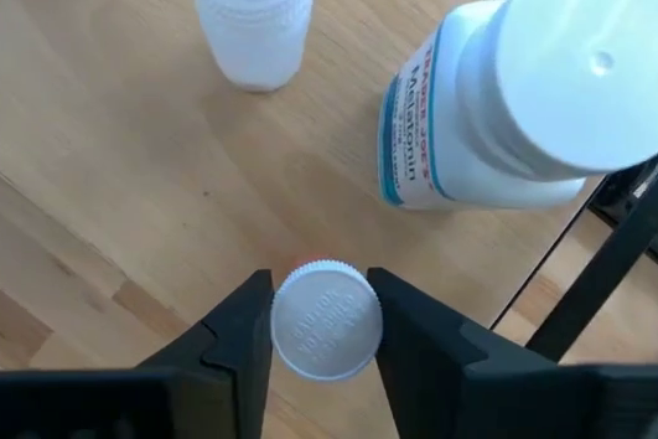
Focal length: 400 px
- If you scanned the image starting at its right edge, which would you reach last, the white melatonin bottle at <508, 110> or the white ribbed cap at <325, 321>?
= the white ribbed cap
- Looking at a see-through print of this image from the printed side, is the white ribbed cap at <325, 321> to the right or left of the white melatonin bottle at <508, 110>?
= left
